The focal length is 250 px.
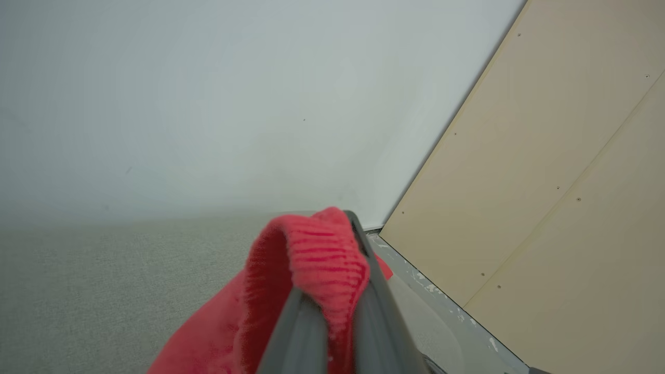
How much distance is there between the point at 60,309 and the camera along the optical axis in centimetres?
24.8

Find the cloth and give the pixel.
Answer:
[218, 332]

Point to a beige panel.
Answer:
(545, 182)

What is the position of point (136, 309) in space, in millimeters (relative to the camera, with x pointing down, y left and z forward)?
(130, 228, 287)

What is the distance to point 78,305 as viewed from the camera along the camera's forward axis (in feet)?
0.854

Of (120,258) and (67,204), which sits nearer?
(120,258)

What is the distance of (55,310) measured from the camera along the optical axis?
0.245m

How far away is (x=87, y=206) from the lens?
48.3 centimetres

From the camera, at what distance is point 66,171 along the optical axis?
42.4 cm

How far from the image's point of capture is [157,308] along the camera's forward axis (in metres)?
0.300

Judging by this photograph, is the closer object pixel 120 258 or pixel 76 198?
pixel 120 258

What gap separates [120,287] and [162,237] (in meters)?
0.121

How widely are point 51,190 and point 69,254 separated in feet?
0.728

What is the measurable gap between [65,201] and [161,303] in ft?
1.149

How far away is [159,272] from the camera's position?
0.346m

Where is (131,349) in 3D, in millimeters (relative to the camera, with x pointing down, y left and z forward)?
(154, 205, 248)

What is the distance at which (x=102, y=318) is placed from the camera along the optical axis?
10.26 inches

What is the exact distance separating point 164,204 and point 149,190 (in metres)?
0.050
